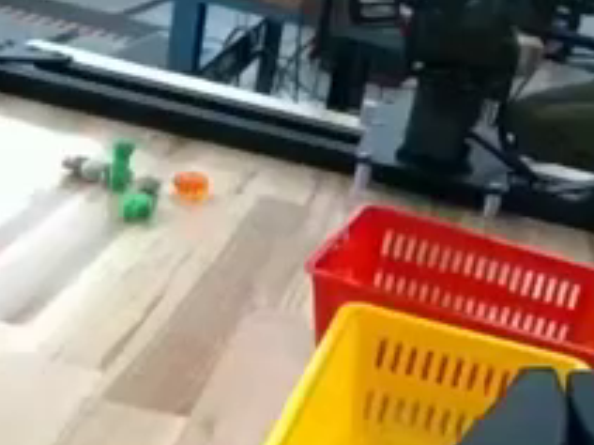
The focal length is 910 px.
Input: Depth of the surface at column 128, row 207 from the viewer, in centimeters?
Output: 61.2 cm
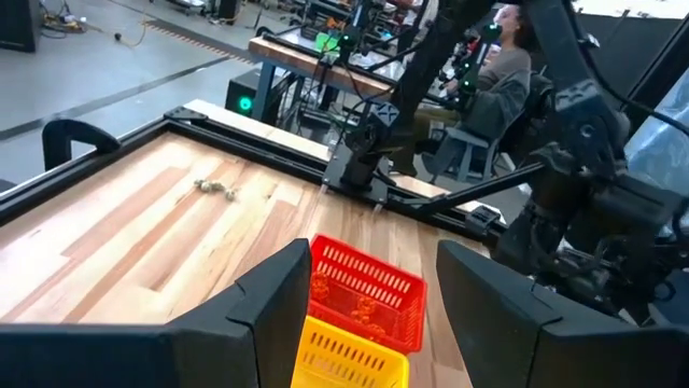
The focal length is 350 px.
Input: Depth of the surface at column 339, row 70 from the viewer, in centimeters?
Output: 161.8 cm
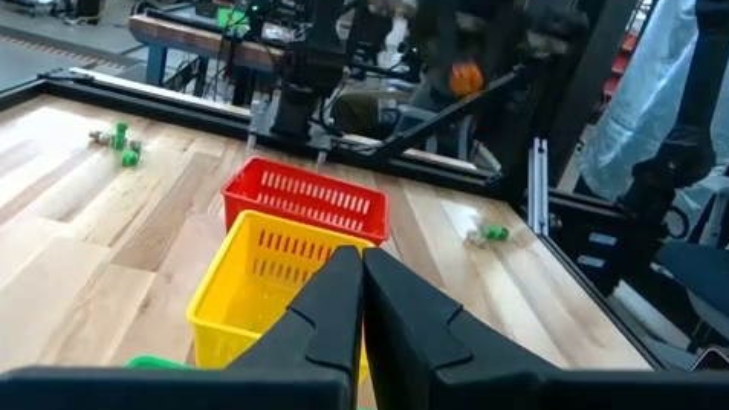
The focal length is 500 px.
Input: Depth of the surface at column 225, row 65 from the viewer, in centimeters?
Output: 169.7 cm
